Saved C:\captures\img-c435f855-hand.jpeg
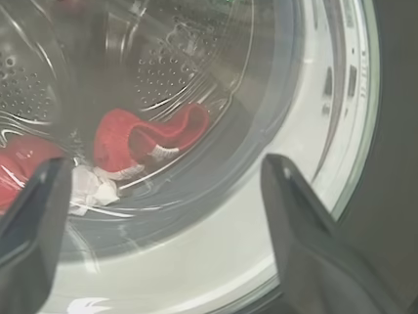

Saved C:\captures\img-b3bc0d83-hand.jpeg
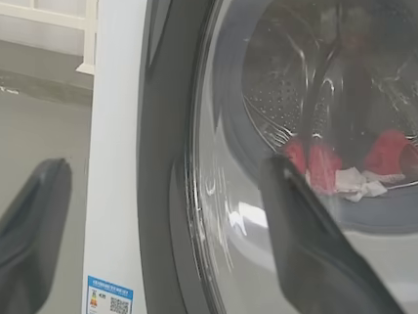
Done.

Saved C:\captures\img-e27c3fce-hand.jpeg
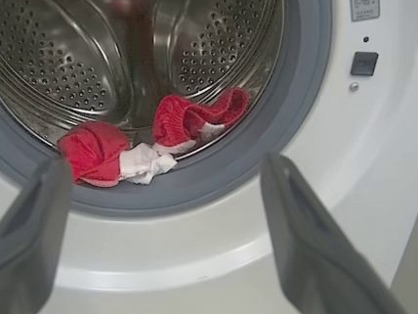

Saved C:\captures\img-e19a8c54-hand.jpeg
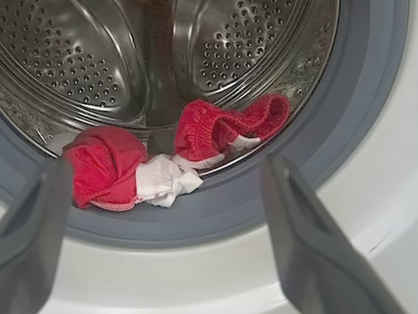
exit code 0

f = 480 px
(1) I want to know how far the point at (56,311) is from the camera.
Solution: around 40.2 cm
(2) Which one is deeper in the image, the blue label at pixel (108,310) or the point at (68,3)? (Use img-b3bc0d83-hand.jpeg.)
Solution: the point at (68,3)
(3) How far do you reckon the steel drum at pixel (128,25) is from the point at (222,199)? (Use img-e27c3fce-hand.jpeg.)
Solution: around 34.4 cm
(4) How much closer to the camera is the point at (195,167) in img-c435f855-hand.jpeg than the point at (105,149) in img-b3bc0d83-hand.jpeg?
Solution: 16.2 cm
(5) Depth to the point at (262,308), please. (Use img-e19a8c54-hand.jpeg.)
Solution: around 42.9 cm
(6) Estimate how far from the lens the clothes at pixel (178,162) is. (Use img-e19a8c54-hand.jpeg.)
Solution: around 44.5 cm
